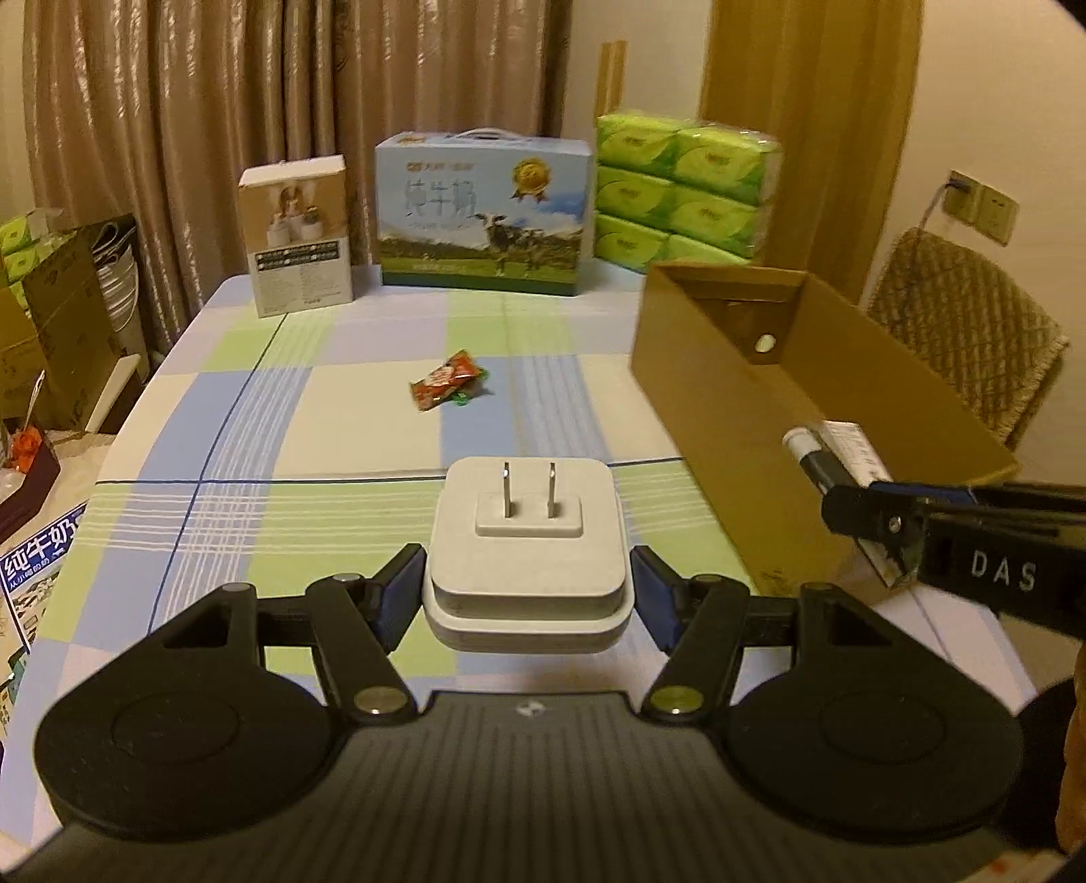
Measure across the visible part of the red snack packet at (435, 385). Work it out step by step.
Physical size: about 6.7 cm
Edge pixels: (414, 400), (473, 361)
Apparent size = sqrt((473 - 414)^2 + (400 - 361)^2) = 71 px
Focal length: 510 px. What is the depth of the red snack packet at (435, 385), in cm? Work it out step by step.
Depth = focal length * physical size / apparent size = 510 * 6.7 / 71 = 48.1 cm
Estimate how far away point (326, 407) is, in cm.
46.1
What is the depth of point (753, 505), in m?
0.332
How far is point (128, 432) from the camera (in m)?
0.404
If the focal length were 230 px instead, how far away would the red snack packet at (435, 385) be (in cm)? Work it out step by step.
Depth = focal length * physical size / apparent size = 230 * 6.7 / 71 = 21.7 cm
